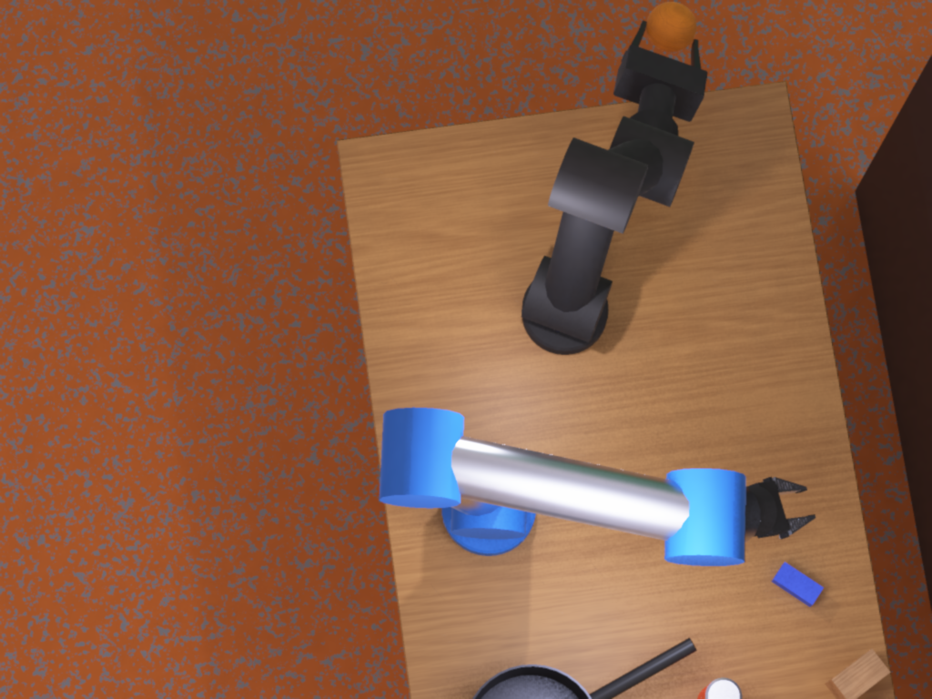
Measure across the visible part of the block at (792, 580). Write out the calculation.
Physical span ≈ 6.9 cm
Opposite edges: (778, 571), (816, 597)
Span in pixels = √((816 - 778)² + (597 - 571)²) = 46 px
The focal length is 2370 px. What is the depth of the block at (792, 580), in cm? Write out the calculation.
Distance = focal length · physical span / span in pixels = 2370 · 6.9 / 46 = 355.5 cm
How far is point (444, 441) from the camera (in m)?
3.159
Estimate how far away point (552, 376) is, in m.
3.650
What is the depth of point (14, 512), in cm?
435.7
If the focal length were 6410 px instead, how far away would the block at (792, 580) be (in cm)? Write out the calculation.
Distance = focal length · physical span / span in pixels = 6410 · 6.9 / 46 = 961.5 cm
